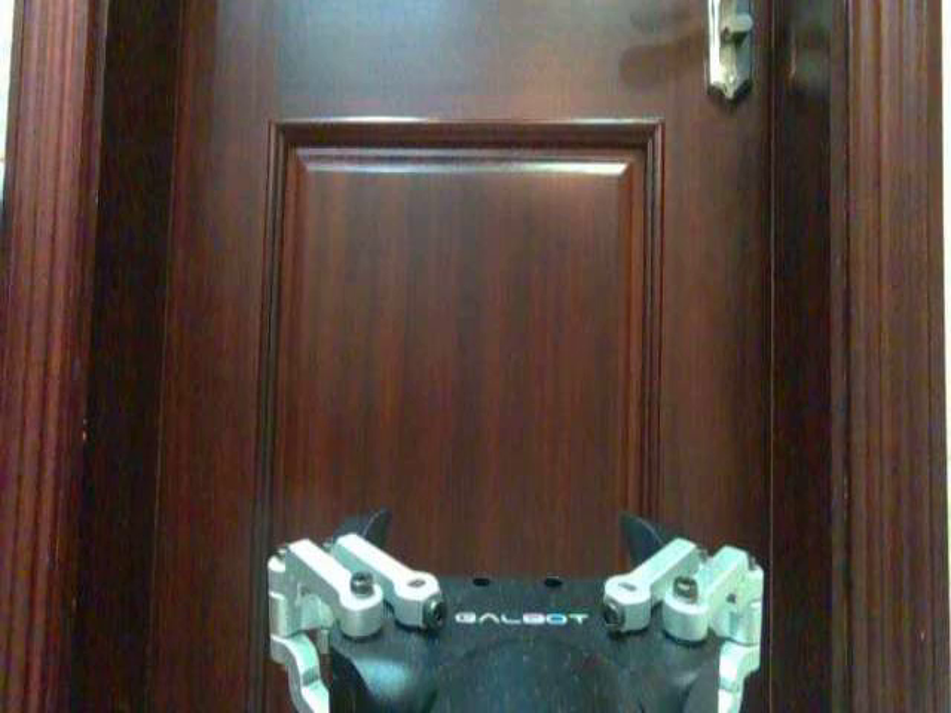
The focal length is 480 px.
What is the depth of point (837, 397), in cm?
42.1
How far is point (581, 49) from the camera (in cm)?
55.0
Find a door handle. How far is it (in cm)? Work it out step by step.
Location: (737, 77)
Endpoints: (709, 50), (751, 50)
Apparent size = 751 - 709 = 42 px
Actual size ≈ 4.4 cm
Distance = focal length · actual size / apparent size = 480 · 4.4 / 42 = 50.3 cm
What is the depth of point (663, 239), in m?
0.538
